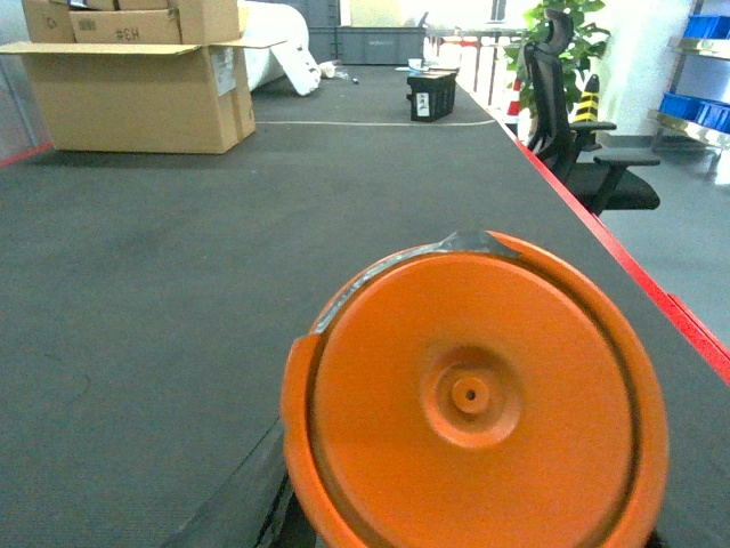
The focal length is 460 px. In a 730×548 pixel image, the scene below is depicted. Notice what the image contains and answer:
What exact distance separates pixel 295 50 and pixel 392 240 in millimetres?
1423

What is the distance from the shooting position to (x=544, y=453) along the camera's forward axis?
2.58 inches

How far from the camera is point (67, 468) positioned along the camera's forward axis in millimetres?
378

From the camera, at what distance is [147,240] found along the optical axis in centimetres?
74.7

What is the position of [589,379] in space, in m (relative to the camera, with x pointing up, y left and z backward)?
(-0.014, -0.031, -0.065)

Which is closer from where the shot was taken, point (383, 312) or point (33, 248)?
point (383, 312)

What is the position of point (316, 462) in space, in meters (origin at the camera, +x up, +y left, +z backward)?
(-0.026, 0.008, -0.066)

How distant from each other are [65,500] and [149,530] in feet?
0.257

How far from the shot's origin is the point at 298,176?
1013 mm

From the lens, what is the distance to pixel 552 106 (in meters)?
1.860

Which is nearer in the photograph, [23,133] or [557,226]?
[557,226]

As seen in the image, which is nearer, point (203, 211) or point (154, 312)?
point (154, 312)

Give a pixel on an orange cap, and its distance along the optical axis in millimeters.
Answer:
(472, 401), 66 millimeters

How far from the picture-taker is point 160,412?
42.9 centimetres

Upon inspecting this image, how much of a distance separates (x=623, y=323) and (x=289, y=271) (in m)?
0.617

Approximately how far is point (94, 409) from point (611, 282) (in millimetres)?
642

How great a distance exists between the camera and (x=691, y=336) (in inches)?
20.88

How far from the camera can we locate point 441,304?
67mm
